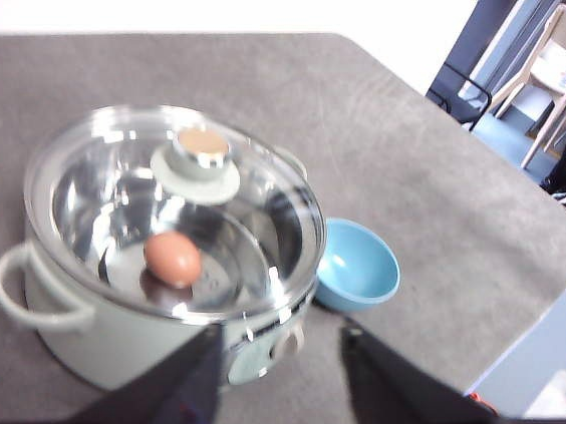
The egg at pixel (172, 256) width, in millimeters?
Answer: Probably around 58 mm.
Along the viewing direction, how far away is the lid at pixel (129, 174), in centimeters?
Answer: The depth is 44.2 cm.
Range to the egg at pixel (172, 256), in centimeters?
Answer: I'd estimate 42.8 cm.
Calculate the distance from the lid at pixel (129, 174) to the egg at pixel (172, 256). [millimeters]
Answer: About 91 mm.
